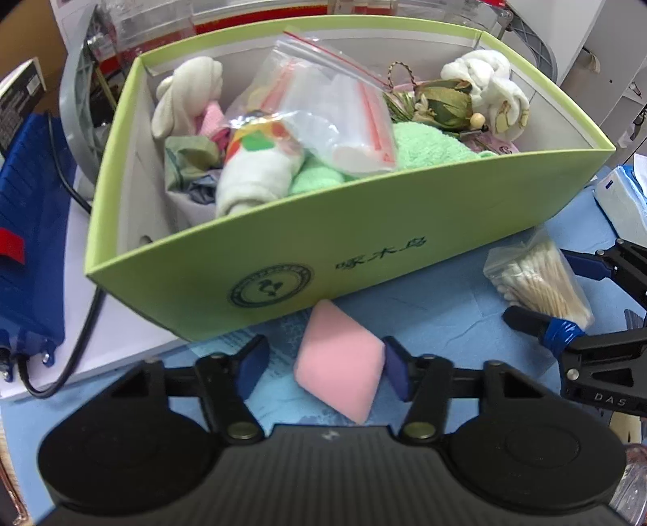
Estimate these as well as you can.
The spot at pixel (387, 351) and the spot at pixel (516, 427): which is further from the camera?
It's the spot at pixel (387, 351).
Estimate depth: the spot at pixel (225, 155).
It's 153 mm away.
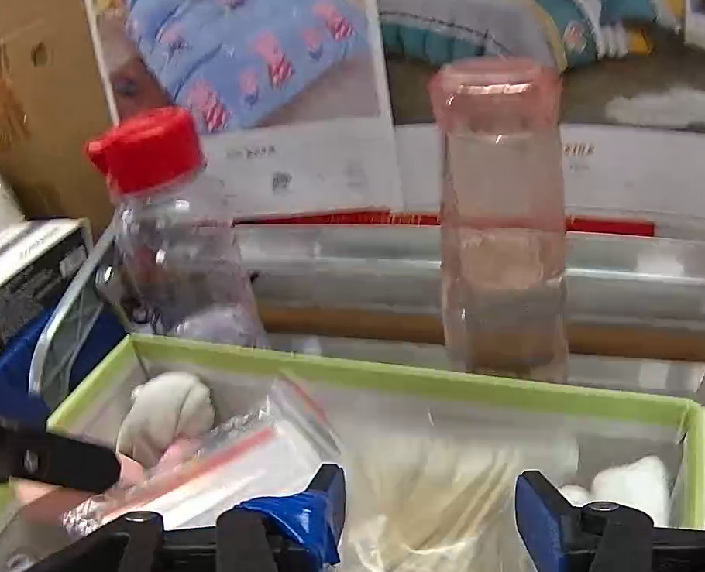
The spot at pixel (692, 156) and the spot at pixel (227, 135): which is further from the camera?
It's the spot at pixel (227, 135).
Estimate depth: the spot at pixel (190, 11).
It's 340 mm away.
